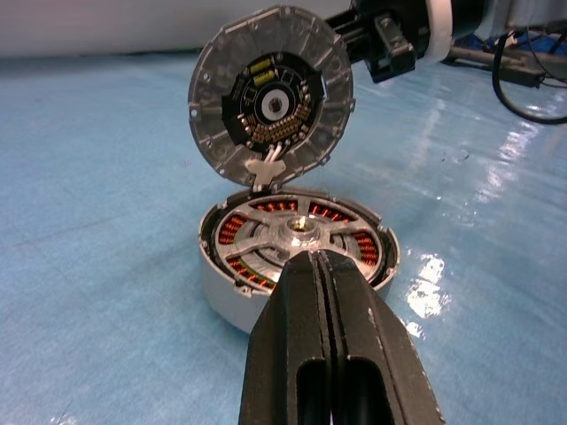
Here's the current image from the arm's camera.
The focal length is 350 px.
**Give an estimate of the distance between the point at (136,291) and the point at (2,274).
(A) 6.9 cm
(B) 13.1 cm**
(A)

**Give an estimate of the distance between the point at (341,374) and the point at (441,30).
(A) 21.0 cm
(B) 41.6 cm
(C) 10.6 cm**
(A)

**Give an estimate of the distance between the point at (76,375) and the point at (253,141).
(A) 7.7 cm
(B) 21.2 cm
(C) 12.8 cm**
(C)

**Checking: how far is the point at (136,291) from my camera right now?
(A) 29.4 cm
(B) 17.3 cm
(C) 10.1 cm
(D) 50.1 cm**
(B)

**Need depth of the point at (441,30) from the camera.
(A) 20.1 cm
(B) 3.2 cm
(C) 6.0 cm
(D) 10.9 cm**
(A)

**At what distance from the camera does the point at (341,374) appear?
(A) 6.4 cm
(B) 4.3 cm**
(A)

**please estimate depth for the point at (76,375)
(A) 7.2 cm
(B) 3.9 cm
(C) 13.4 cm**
(C)

